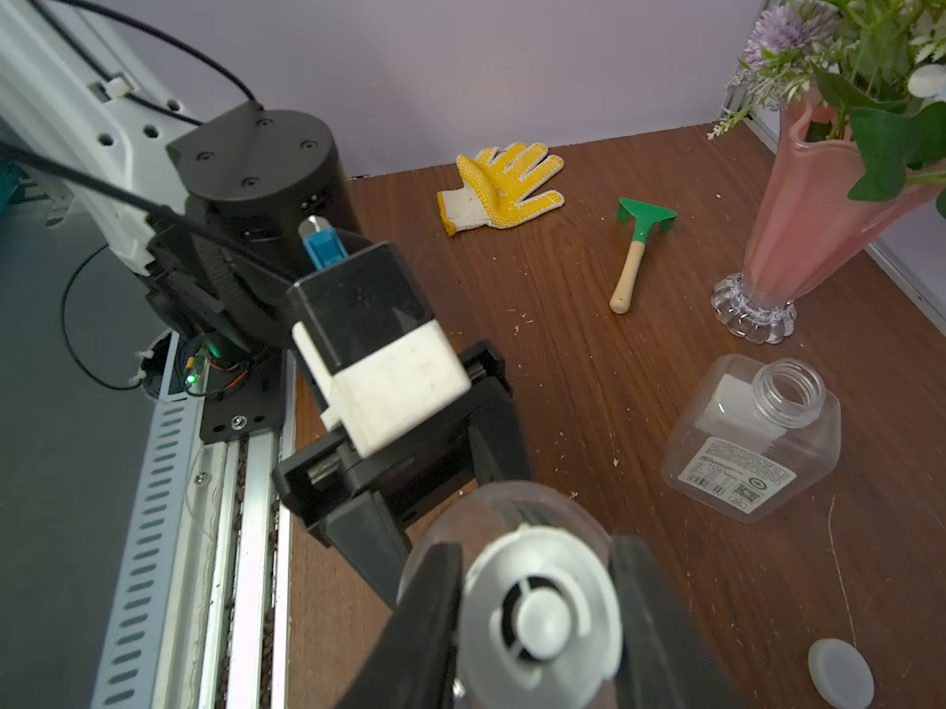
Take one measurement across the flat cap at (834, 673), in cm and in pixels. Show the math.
True size: about 4.7 cm
Edges: (809, 673), (871, 673)
Size in the image = 871 - 809 = 62 px
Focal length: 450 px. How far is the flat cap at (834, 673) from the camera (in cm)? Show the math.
Distance = focal length * true size / size in the image = 450 * 4.7 / 62 = 34.1 cm
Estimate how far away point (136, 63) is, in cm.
25.7
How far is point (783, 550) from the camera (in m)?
0.385
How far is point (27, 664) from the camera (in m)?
0.327
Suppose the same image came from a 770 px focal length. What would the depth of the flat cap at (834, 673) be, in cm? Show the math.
Distance = focal length * true size / size in the image = 770 * 4.7 / 62 = 58.4 cm
